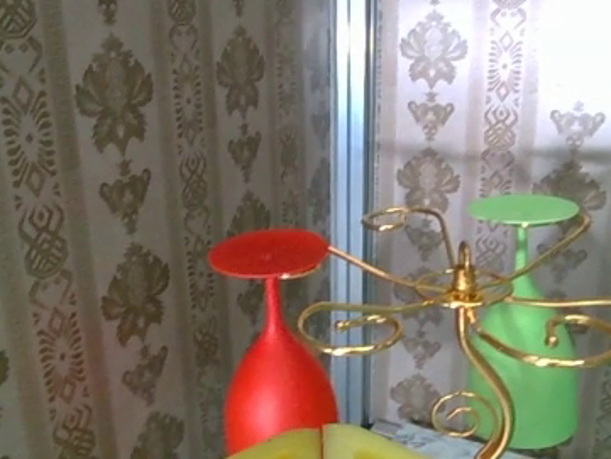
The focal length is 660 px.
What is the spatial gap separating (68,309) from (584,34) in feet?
1.60

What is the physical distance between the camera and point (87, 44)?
15.07 inches

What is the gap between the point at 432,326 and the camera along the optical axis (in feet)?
2.45

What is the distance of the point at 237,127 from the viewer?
0.53 meters

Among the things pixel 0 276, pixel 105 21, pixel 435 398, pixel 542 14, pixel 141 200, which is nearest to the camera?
pixel 0 276

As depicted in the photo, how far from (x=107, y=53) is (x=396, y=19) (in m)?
0.35

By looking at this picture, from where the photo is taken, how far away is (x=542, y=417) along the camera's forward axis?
0.46m

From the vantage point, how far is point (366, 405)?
803 mm

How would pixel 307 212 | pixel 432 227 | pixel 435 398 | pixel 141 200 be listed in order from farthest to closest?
pixel 435 398, pixel 432 227, pixel 307 212, pixel 141 200

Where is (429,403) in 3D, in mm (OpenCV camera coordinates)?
(146, 206, 780)

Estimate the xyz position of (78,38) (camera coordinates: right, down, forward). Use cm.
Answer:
(-13.0, -11.0, 37.7)

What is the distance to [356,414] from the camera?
797mm

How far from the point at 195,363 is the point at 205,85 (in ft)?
0.71

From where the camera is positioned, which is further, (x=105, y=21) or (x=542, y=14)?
(x=542, y=14)

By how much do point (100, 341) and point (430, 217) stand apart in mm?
394

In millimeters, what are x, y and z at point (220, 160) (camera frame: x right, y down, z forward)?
(-66, -54, 519)

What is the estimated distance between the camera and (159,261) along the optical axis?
18.53 inches

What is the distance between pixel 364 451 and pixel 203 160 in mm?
433

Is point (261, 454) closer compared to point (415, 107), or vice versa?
point (261, 454)

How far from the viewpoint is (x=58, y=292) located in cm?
39.2

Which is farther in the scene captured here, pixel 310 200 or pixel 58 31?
pixel 310 200

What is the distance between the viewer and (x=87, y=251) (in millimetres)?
407

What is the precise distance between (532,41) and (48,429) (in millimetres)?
513
